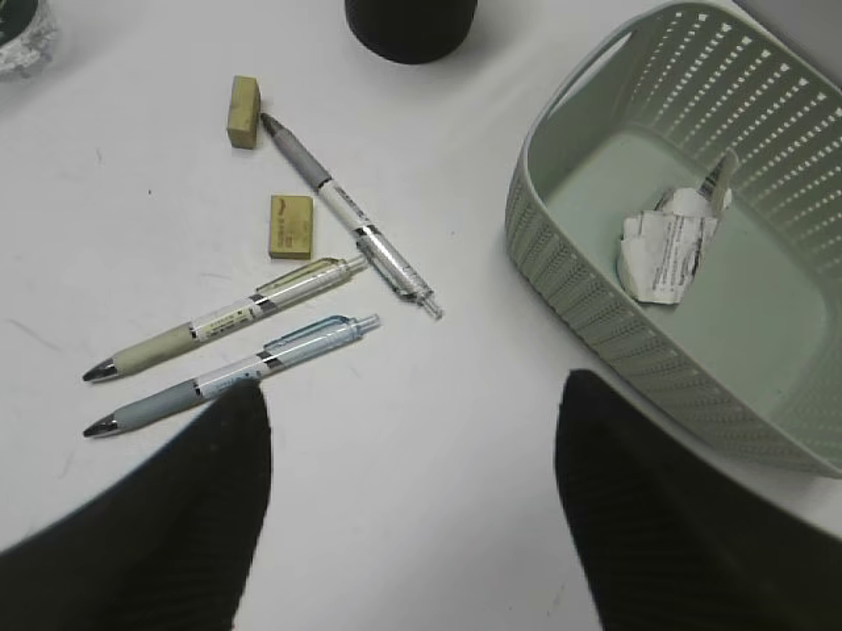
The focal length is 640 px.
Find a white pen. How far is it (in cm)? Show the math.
Position in the image: (322, 275)
Edges: (85, 380), (360, 258)
Apparent span = √((360 − 85)² + (380 − 258)²) = 301 px
Real span ≈ 14.3 cm
Depth = focal length × real span / apparent span = 640 × 14.3 / 301 = 30.4 cm
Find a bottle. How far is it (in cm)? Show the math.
Position in the image: (408, 32)
Edges: (353, 32), (467, 32)
Apparent span = 467 − 353 = 114 px
Real span ≈ 6.6 cm
Depth = focal length × real span / apparent span = 640 × 6.6 / 114 = 37.1 cm
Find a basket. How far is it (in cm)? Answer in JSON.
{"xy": [688, 84], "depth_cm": 34.5}
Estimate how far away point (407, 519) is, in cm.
31.2
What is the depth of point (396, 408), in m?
0.326
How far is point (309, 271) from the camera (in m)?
0.332
